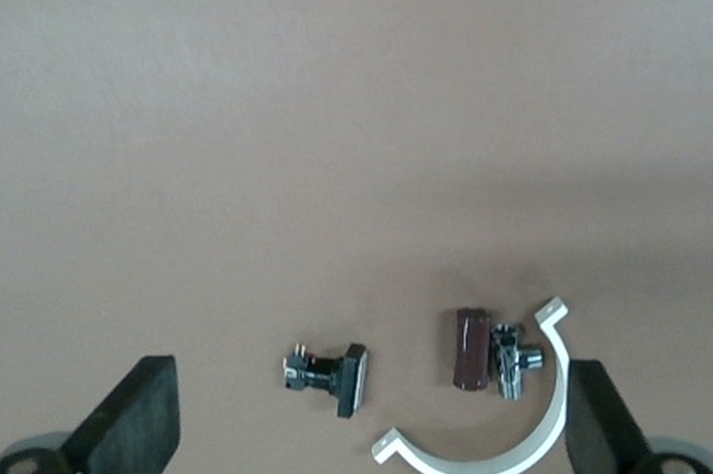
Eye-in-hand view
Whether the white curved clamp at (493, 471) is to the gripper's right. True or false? True
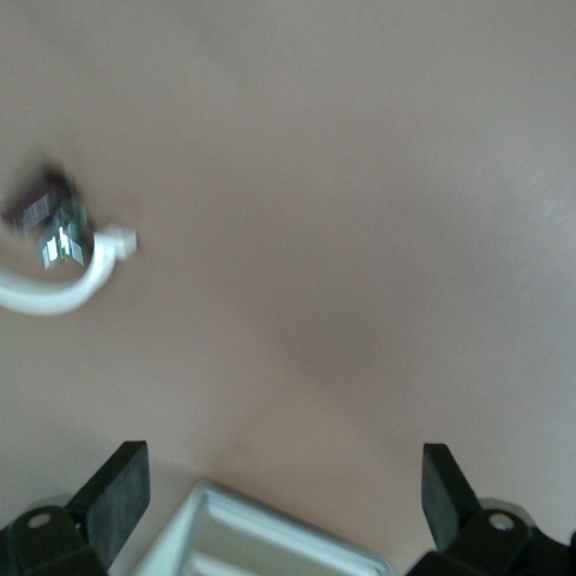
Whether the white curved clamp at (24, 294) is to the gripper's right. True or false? False
